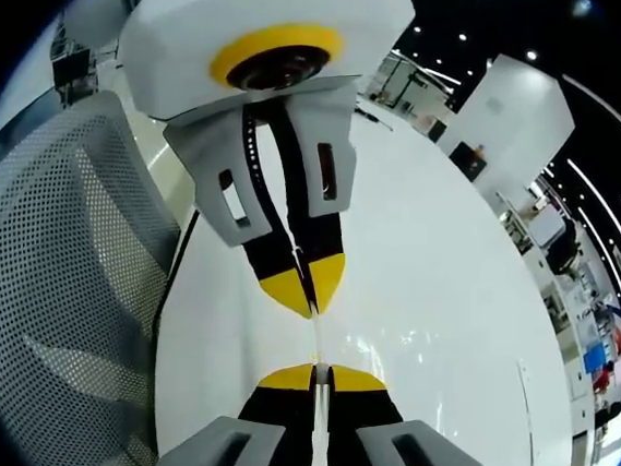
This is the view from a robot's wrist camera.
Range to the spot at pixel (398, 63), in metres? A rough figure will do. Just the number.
4.24

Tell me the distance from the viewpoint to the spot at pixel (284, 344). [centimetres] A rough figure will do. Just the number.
18

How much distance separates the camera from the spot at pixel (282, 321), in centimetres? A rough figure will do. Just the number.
20

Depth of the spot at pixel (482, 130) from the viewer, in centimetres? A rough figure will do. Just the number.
175

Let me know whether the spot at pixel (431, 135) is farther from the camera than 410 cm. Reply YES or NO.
NO.

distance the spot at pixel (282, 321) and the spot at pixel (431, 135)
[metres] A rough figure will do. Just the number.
3.09

